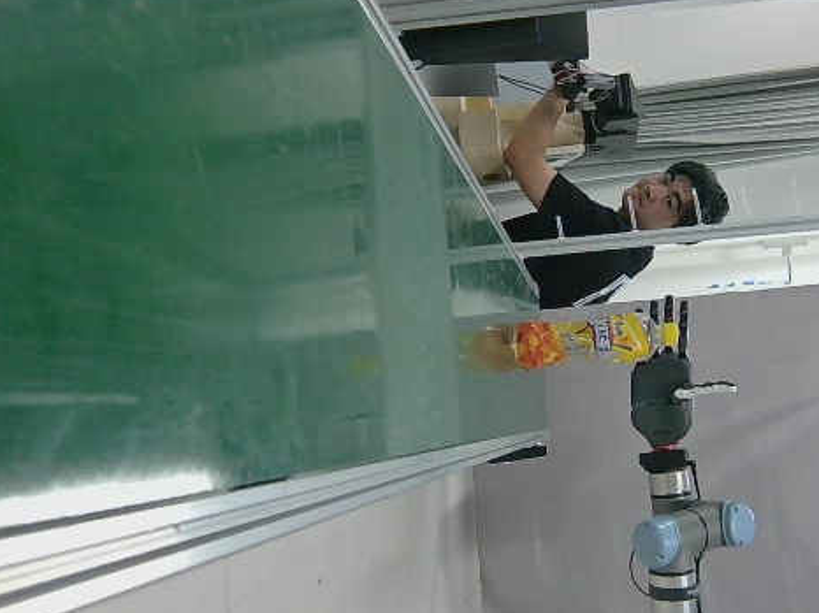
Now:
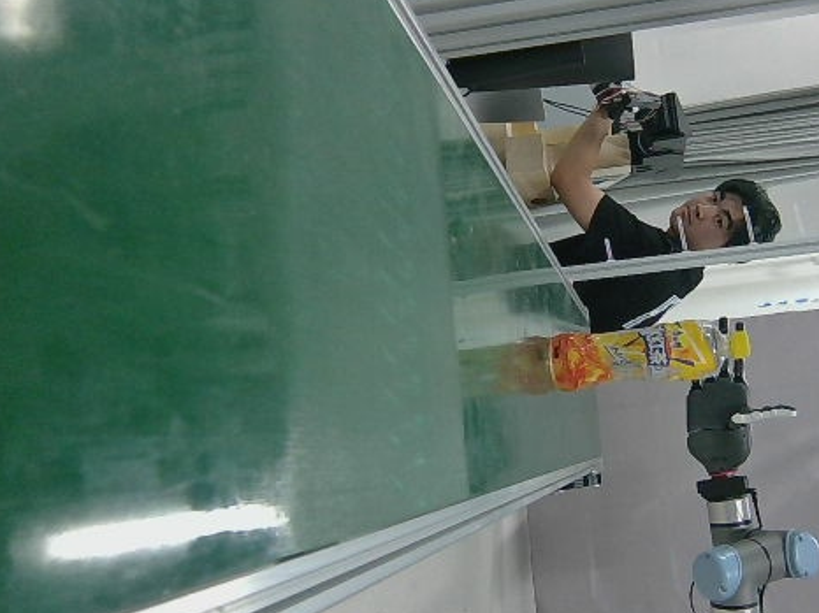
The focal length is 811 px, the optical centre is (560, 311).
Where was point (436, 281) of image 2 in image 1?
[387, 246]
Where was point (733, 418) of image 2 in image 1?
[676, 393]
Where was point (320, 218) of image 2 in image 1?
[277, 179]
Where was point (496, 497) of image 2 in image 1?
[441, 456]
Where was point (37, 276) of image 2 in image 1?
[25, 215]
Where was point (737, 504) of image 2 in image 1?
[677, 476]
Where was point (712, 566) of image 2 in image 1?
[651, 535]
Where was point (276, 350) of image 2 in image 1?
[235, 299]
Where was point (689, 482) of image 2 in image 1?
[632, 454]
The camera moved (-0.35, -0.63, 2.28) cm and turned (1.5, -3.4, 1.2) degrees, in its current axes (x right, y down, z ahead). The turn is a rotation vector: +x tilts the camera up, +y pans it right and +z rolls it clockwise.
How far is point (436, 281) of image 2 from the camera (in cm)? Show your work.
Match in image 1: (387, 246)
Lens distortion: small
Without the rotation = (387, 246) rotated by (-1.5, 3.4, -1.2) degrees = (436, 271)
Parallax in y = 271 - 281 = -10 px
Pixels from centre = 271 - 311 = -40 px
Depth = (focal length * move down - pixels from centre * move ahead) / parallax = (811 * (-0.63) - (-40) * 2.28) / (-10) = (-510.93 - (-91.2)) / (-10) = -419.73 / (-10) = 42.0 cm
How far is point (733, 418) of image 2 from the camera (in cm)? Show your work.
Match in image 1: (676, 393)
Lens distortion: small
Without the rotation = (676, 393) rotated by (-1.5, 3.4, -1.2) degrees = (728, 412)
Parallax in y = 412 - 418 = -6 px, too small to triangulate
Depth ~ 138.6 cm
